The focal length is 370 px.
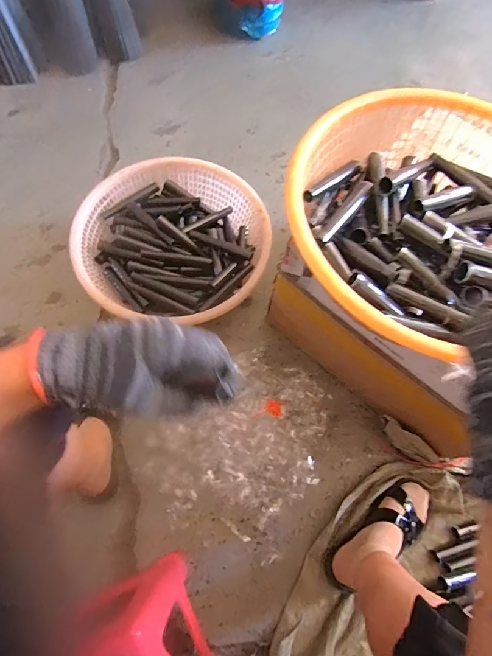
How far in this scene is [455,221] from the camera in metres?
0.491

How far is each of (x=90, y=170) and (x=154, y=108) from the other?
27.2 centimetres

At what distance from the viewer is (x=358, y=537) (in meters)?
0.611

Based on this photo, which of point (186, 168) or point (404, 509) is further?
point (186, 168)

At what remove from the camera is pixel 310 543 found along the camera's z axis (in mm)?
671

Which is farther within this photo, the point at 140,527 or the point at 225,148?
the point at 225,148

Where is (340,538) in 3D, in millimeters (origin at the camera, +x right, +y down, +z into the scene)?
(171, 382, 666)

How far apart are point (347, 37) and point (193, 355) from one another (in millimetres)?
1397

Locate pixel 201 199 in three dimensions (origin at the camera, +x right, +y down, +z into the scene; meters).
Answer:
(-0.109, -0.313, 0.891)

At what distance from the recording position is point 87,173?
0.951m

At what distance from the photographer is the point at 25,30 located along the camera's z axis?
3.296 feet

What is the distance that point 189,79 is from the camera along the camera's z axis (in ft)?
3.592

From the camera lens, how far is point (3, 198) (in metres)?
0.909

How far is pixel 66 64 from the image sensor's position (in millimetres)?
1067

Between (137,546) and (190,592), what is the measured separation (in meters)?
0.121

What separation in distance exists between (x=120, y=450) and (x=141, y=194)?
56.1 cm

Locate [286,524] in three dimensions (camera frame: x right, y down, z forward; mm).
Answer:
(75, 364, 680)

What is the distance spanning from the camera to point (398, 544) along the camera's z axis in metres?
0.610

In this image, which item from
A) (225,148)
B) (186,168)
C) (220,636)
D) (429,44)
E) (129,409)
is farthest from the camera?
(429,44)

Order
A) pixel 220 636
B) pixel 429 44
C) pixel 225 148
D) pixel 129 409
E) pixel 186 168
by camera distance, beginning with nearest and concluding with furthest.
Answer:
1. pixel 129 409
2. pixel 220 636
3. pixel 186 168
4. pixel 225 148
5. pixel 429 44

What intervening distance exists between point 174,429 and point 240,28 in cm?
120.3

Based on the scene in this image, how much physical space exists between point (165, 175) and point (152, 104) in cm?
35.6

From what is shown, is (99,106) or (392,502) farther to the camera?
(99,106)
